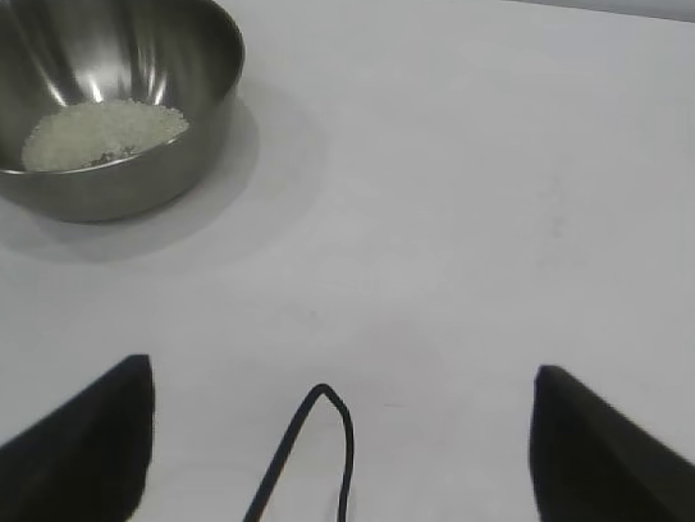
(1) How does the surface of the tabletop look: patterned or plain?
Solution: Plain and smooth
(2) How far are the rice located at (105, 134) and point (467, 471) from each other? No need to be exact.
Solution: about 28 cm
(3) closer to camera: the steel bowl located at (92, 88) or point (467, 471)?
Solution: point (467, 471)
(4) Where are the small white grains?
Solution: The white grains are inside the bowl.
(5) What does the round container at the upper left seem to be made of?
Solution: Metal, likely stainless steel
